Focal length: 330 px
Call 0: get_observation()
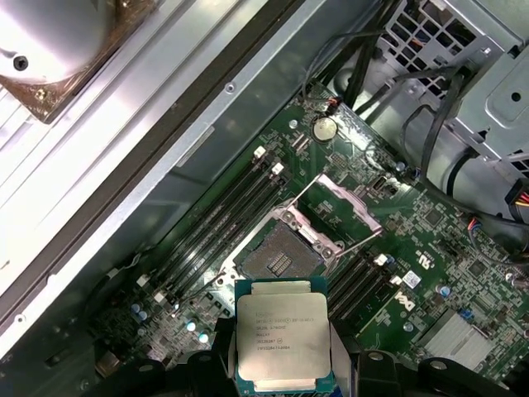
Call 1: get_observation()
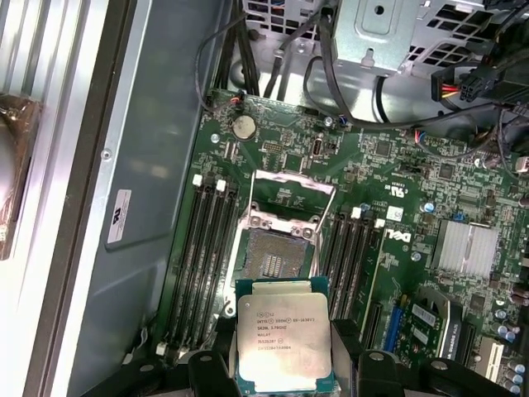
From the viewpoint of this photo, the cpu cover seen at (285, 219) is 280 millimetres away.
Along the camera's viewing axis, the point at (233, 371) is 132 millimetres out.
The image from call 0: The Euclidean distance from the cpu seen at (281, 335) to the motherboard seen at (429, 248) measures 197 millimetres.
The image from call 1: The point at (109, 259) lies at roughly 181 millimetres from the camera.
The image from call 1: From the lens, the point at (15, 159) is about 310 millimetres away.
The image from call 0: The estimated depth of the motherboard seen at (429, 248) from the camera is 286 millimetres.
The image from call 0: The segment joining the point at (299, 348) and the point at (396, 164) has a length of 200 millimetres.
